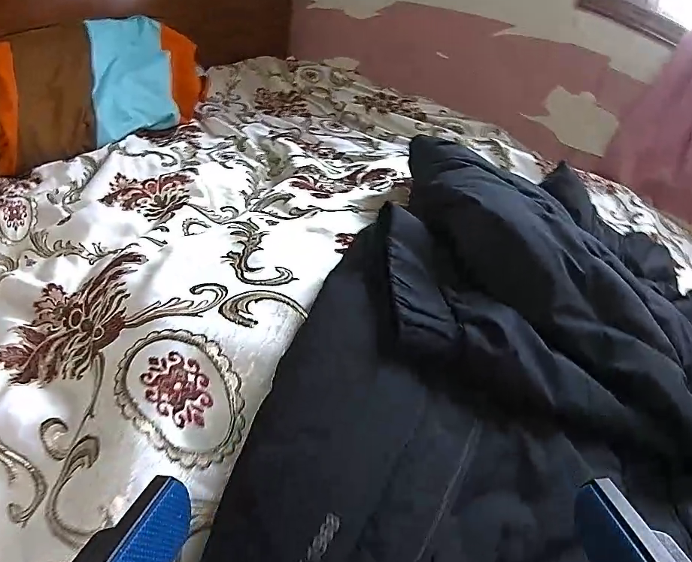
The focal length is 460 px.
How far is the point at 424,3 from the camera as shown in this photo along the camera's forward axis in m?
1.181

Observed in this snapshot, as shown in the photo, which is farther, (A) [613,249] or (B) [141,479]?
(A) [613,249]

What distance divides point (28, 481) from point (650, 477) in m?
0.374

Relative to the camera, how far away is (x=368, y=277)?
27.2 cm

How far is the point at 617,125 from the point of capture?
105.4cm

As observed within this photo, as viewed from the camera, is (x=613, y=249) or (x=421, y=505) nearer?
(x=421, y=505)

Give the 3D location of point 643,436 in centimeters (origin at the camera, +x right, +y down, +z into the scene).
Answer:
(19.6, 9.7, 24.7)

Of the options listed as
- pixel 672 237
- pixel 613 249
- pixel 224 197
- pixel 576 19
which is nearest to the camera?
pixel 613 249

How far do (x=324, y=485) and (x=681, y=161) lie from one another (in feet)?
4.023

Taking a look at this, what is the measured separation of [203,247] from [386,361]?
18.5cm

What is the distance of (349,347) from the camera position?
0.233 meters

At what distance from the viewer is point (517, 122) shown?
3.932ft

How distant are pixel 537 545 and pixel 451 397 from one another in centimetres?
8.8

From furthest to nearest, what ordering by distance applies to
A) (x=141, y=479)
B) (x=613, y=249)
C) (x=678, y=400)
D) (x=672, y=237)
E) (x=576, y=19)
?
(x=576, y=19) → (x=672, y=237) → (x=613, y=249) → (x=678, y=400) → (x=141, y=479)

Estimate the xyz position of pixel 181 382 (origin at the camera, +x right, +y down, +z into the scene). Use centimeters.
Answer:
(-8.2, 4.8, 21.5)

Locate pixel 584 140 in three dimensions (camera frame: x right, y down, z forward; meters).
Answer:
(0.640, -0.410, 1.120)

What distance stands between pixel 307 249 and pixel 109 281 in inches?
5.92

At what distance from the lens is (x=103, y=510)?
0.158m

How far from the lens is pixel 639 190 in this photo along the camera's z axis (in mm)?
1049

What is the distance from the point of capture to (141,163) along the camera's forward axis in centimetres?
64.5

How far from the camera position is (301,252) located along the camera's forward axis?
33.0cm

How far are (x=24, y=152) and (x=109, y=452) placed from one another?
2.017 feet

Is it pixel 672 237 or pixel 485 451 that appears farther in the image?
pixel 672 237
